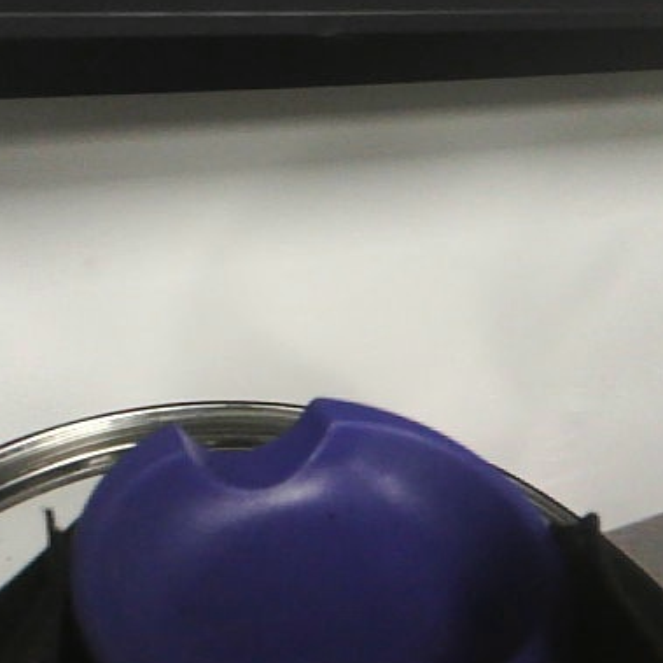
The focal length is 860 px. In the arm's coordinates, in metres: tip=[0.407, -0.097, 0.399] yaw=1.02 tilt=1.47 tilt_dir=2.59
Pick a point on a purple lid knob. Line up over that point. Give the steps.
Purple lid knob: pixel (322, 604)
Going straight down, the gripper lands at: (334, 577)
Gap right in the picture ≈ -0.001 m
Gap up in the picture ≈ -0.012 m
Picture right, in the arm's axes = (cos(yaw), sin(yaw)) = (cos(1.02), sin(1.02)) = (0.523, 0.852)
Picture up, in the arm's axes = (-sin(yaw), cos(yaw)) = (-0.852, 0.523)
Move = gap right × picture right + gap up × picture up = -0.001 × (0.523, 0.852) + (-0.012) × (-0.852, 0.523) = (0.010, -0.007) m
Goal = tip + move = (0.407, -0.097) + (0.010, -0.007) = (0.417, -0.104) m
Distance to move = √(0.010² + (-0.007)²) = 0.012 m
Lined up before the move (within 0.02 m)? 0.012 < 0.02, so yes
